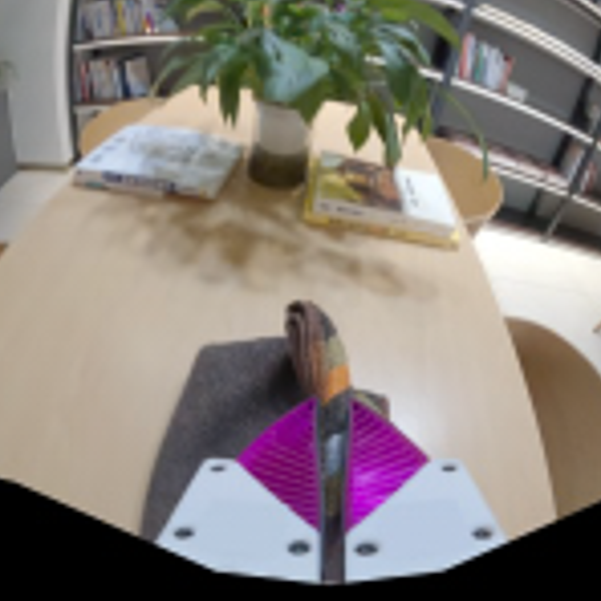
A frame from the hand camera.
Give me the direct distance from pixel 87,148 to pixel 298,10. Answer in mm. Number only.
Answer:
581
what is distance of pixel 111,58 to the camera
Answer in mm. Number only.
Answer:
1558
Find out if pixel 221,306 is farther than 500 mm from the camera
Answer:
no
Checking: how far is pixel 298,10 from my camera right now (mm)? Number only.
Answer:
331
How far apart are pixel 111,58 and pixel 481,99 in real space, point to point (mm)? Number only.
Answer:
2305
